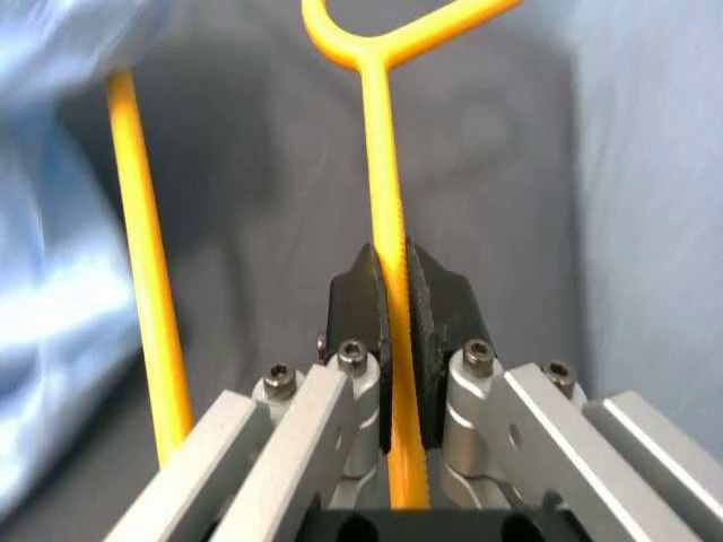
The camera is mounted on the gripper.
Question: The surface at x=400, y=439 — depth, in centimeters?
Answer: about 12.1 cm

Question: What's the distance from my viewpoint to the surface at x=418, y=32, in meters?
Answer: about 0.162 m

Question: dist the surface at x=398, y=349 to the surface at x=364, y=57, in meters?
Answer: about 0.096 m

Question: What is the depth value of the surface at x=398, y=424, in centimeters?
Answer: about 12.1 cm

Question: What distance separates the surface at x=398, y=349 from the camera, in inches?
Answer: about 4.9 in

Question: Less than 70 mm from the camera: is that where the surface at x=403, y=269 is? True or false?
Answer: false

